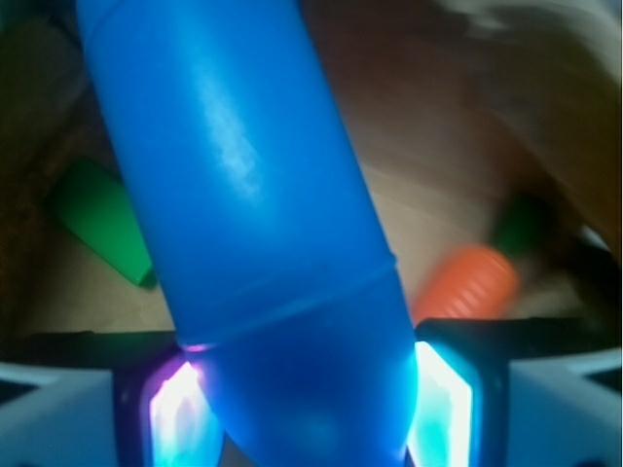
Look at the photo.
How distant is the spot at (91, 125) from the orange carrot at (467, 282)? 185 mm
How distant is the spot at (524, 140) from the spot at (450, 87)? 34 mm
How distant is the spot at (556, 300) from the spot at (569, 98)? 90 mm
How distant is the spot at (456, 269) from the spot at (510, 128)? 58 mm
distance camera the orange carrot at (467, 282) 126 mm
